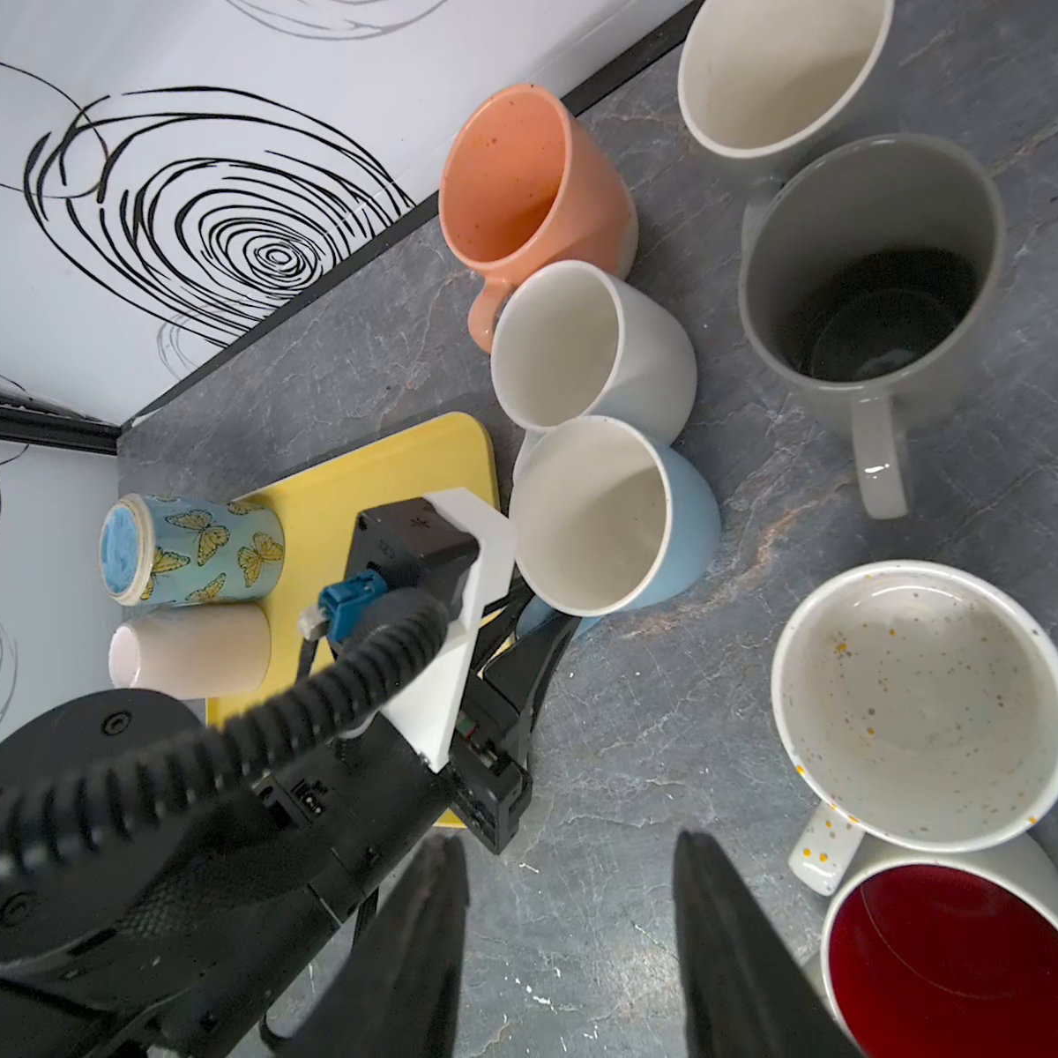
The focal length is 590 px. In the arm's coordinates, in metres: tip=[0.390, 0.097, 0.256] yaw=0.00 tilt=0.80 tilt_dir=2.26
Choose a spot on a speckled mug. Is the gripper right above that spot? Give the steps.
Speckled mug: at (923, 705)
Going straight down, the gripper lands at: (788, 709)
Error right in the picture ≈ 0.042 m
Error up in the picture ≈ -0.007 m
Picture right, in the arm's axes = (cos(yaw), sin(yaw)) = (cos(0.00), sin(0.00)) = (1.000, 0.000)
Picture up, in the arm's axes = (-sin(yaw), cos(yaw)) = (0.000, 1.000)
Move = error right × picture right + error up × picture up = 0.042 × (1.000, 0.000) + (-0.007) × (0.000, 1.000) = (0.042, -0.007) m
Goal = tip + move = (0.390, 0.097) + (0.042, -0.007) = (0.432, 0.090) m
Distance to move = √(0.042² + (-0.007)²) = 0.043 m
Lined up (within 0.02 m)? 0.043 ≥ 0.02, so no
